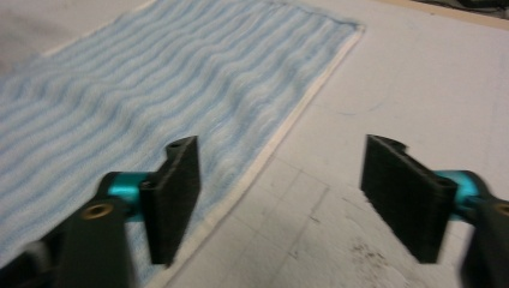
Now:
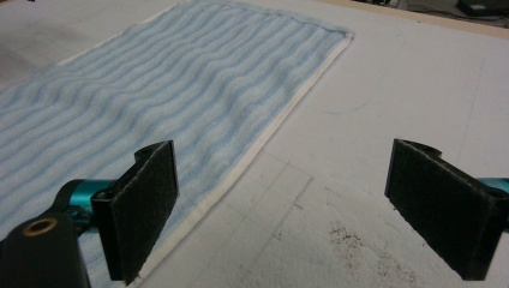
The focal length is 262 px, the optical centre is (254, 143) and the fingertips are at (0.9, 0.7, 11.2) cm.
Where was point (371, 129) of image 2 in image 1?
[389, 132]
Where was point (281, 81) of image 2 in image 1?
[289, 77]
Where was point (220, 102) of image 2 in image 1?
[224, 101]
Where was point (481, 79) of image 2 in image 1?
[502, 78]
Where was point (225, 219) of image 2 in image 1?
[235, 234]
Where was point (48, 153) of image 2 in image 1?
[33, 157]
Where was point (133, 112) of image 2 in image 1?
[129, 111]
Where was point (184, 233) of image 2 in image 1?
[190, 252]
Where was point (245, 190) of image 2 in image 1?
[256, 201]
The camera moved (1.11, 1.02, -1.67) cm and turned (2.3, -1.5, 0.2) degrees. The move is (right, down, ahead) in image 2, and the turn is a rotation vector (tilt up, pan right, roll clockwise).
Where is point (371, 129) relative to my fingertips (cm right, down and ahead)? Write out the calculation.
Same point in image 1: (389, 132)
Lens distortion: small
Corrected for the turn = (389, 132) rotated by (-2.3, 1.5, -0.2) degrees = (398, 142)
Parallax in x = 398 − 371 = 27 px
Pixels from centre = 398 − 254 = 144 px
Depth = (focal length × move right − pixels from centre × move ahead) / parallax = (262 × 1.11 − 144 × (-1.67)) / 27 = (290.82 − (-240.48)) / 27 = 531.3 / 27 = 19.7 cm
Right of the camera = (x − centre x) × depth / focal length = (371 − 254) × 19.7 / 262 = 8.8 cm
Down from the camera = (y − centre y) × depth / focal length = (129 − 143) × 19.7 / 262 = -1.1 cm
From the fingertips = (right, down, depth) − fingertips = (8.8, -1.1, 19.7) − (0.9, 0.7, 11.2) = (7.9, -1.8, 8.5) cm
Between the fingers? no
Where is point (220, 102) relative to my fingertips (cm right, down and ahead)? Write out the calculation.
Same point in image 1: (224, 101)
Lens distortion: small
Corrected for the turn = (224, 101) rotated by (-2.3, 1.5, -0.2) degrees = (231, 112)
Parallax in x = 231 − 220 = 11 px
Pixels from centre = 231 − 254 = -23 px
Depth = (focal length × move right − pixels from centre × move ahead) / parallax = (262 × 1.11 − (-23) × (-1.67)) / 11 = (290.82 − 38.41) / 11 = 252.41 / 11 = 22.9 cm
Right of the camera = (x − centre x) × depth / focal length = (220 − 254) × 22.9 / 262 = -3.0 cm
Down from the camera = (y − centre y) × depth / focal length = (102 − 143) × 22.9 / 262 = -3.6 cm
From the fingertips = (right, down, depth) − fingertips = (-3.0, -3.6, 22.9) − (0.9, 0.7, 11.2) = (-3.9, -4.3, 11.7) cm
Between the fingers? no
